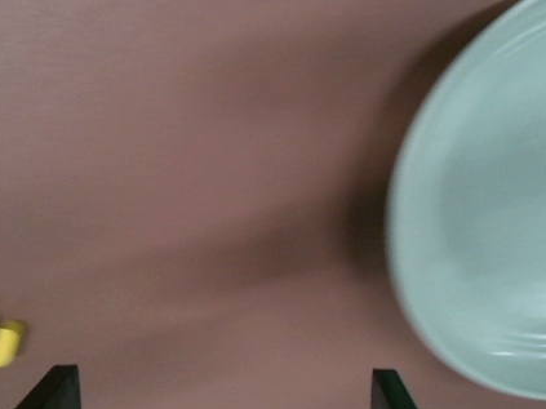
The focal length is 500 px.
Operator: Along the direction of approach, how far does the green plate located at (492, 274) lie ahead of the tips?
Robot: 7.6 centimetres.
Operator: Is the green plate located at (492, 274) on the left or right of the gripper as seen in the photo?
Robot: Right.
